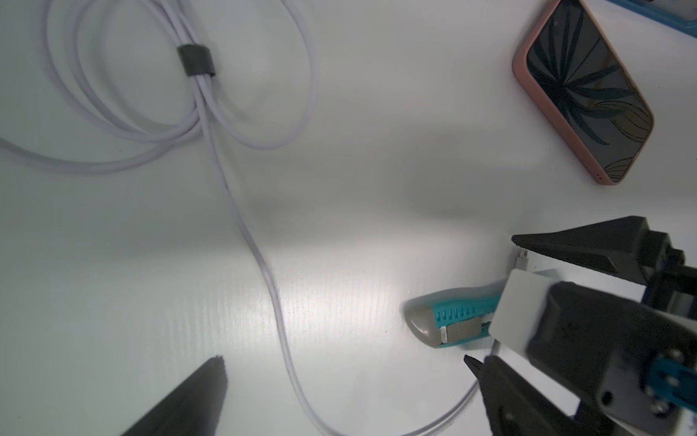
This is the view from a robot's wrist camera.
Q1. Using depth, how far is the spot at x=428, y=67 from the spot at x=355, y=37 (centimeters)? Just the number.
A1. 5.5

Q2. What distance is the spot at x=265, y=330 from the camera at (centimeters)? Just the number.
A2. 17.7

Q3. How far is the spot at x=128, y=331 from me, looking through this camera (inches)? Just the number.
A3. 6.2

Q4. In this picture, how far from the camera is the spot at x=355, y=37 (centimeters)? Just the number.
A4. 17.3

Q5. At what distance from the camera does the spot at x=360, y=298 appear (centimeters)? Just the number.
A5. 19.2

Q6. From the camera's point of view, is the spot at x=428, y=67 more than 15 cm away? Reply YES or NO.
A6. YES

